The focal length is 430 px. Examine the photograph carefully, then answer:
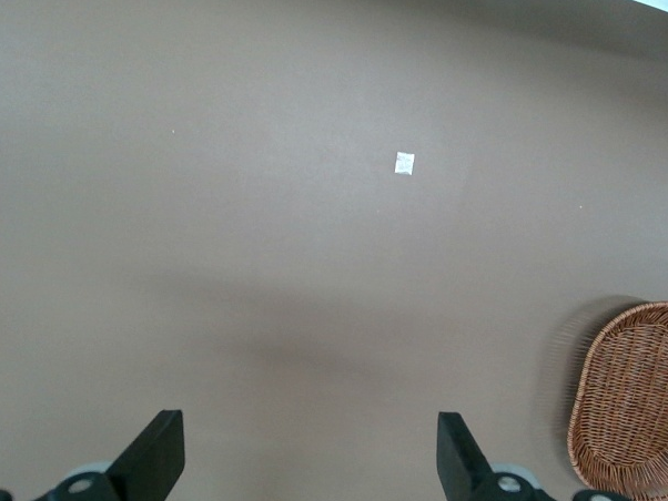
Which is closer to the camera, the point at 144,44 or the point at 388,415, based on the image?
the point at 144,44

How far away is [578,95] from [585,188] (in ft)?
0.42

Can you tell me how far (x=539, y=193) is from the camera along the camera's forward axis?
59.8 centimetres

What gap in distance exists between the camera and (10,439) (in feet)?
2.03

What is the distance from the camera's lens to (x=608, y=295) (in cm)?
61.6

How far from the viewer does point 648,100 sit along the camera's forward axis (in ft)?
1.94

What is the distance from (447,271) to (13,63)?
0.64 m

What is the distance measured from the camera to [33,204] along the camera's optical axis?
0.58 m

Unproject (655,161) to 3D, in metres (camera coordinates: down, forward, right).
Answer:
(-0.126, 0.600, 0.452)

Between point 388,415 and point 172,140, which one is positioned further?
point 388,415

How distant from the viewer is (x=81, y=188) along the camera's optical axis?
1.915 feet

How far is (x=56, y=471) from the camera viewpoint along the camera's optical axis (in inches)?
24.81

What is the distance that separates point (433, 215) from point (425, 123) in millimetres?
125

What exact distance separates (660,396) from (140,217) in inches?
31.56

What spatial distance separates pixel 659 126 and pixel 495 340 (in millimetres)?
375

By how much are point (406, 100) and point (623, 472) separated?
640 millimetres

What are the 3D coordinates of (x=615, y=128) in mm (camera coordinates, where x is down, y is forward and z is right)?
(-170, 592, 390)

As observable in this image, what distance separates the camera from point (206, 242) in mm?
596

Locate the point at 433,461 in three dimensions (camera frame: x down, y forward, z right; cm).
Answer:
(32.1, 64.2, 15.1)

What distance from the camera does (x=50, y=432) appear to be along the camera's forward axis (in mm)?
618
